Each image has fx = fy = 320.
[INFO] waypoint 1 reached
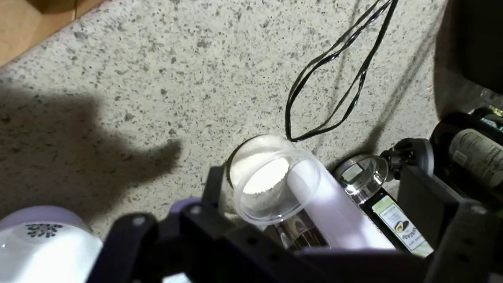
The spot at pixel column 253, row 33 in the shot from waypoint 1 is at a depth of 393 millimetres.
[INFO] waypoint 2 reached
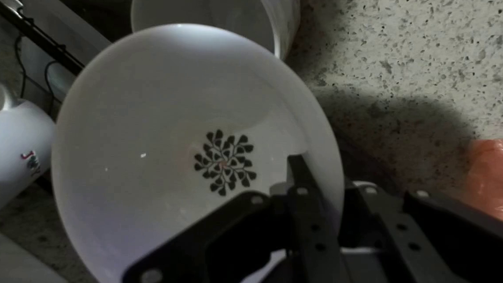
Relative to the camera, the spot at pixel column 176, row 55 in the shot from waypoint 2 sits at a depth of 149 millimetres.
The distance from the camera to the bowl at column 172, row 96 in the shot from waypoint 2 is 178 millimetres.
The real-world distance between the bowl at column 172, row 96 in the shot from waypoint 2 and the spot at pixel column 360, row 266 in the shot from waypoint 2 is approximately 129 millimetres.
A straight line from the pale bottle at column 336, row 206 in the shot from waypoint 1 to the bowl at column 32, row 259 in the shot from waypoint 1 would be 428 millimetres long.
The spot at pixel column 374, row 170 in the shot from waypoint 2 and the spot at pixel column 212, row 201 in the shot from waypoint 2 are 191 millimetres apart.
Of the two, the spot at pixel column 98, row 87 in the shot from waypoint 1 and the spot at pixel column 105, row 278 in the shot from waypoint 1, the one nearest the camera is the spot at pixel column 105, row 278 in the shot from waypoint 1.
